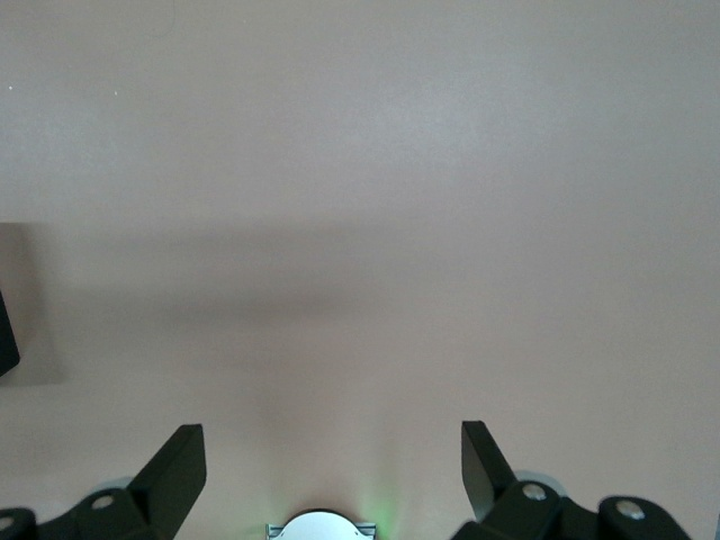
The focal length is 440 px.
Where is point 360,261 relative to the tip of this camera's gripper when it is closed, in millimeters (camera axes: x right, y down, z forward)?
(7, -74, 465)

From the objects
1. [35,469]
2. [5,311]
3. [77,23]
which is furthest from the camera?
[35,469]

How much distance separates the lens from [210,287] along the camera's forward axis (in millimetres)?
640

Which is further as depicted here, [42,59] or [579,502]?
[579,502]

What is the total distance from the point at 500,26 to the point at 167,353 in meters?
0.659

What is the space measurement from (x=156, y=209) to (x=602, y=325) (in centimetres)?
67.3

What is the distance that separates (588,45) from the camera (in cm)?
55.9

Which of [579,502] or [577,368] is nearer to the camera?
[577,368]

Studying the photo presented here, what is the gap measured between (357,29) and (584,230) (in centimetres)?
41.4

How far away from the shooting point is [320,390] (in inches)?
26.68

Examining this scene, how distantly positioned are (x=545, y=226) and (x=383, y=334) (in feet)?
0.920

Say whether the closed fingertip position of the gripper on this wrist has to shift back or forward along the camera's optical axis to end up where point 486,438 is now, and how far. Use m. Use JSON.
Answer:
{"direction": "back", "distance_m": 0.030}

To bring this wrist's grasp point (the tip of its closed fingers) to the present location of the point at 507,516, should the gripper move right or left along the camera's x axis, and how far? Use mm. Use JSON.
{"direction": "right", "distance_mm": 43}

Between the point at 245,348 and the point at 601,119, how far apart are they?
0.598 m

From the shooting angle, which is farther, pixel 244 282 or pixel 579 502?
pixel 579 502

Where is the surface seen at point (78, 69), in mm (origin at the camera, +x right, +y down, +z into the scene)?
(-376, -268, 570)

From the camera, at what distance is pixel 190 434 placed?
141mm

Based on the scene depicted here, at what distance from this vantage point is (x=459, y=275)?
24.91 inches

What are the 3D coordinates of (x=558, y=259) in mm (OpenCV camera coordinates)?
(282, -18, 626)

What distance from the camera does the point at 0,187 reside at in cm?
60.6

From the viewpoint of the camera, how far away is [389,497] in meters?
0.724

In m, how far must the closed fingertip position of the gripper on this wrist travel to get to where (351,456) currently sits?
0.592

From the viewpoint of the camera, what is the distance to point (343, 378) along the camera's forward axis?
0.672m

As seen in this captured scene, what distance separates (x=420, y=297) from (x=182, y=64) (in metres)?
0.453

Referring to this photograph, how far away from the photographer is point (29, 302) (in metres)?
0.646

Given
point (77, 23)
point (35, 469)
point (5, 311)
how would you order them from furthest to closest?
point (35, 469)
point (5, 311)
point (77, 23)

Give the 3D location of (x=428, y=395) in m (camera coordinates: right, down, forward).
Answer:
(0.102, 0.193, 0.678)
